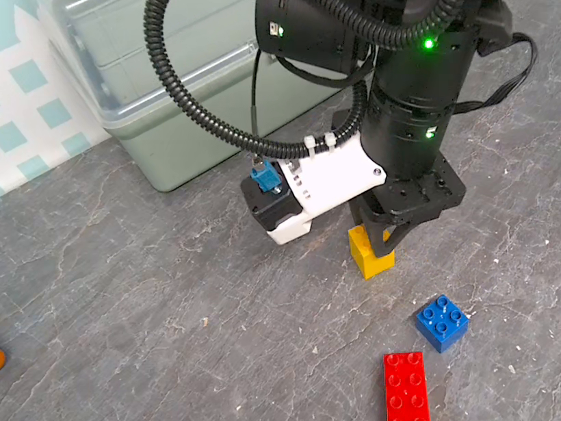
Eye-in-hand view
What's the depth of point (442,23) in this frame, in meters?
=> 0.229
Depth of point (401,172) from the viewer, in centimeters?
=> 31.9
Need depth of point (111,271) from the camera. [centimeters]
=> 50.9
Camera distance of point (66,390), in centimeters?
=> 42.9
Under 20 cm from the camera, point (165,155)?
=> No
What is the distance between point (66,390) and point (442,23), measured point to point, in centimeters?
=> 41.2
